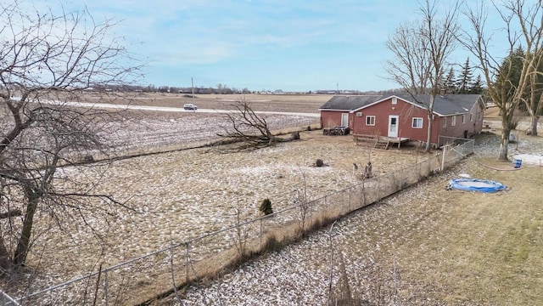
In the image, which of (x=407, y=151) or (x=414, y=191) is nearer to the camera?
(x=414, y=191)

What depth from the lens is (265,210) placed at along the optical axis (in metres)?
12.6

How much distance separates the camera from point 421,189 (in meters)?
17.1

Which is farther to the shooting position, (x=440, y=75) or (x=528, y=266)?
(x=440, y=75)

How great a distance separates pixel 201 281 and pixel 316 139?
25.1m

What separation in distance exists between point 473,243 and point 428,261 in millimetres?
2129

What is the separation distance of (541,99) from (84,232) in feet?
132

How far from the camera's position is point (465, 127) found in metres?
33.8

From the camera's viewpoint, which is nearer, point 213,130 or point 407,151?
point 407,151

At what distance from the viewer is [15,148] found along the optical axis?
457cm

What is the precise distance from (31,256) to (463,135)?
113 ft

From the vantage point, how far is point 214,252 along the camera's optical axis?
395 inches

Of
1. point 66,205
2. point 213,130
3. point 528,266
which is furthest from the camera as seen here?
point 213,130

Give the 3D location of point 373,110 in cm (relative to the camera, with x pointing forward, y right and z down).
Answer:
(3180, 900, -370)

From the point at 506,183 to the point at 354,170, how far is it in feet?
24.5

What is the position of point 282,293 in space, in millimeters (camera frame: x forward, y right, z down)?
(8180, 259, 3180)

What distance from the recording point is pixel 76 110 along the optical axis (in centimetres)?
584

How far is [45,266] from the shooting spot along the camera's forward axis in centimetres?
895

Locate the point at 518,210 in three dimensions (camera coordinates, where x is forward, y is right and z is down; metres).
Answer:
(13.81, 9.46, 2.19)

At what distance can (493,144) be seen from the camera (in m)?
31.1

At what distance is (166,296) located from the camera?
795 centimetres

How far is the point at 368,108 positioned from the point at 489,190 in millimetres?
16549

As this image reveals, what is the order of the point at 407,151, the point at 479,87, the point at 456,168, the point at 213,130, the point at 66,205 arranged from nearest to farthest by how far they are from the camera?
the point at 66,205
the point at 456,168
the point at 407,151
the point at 213,130
the point at 479,87
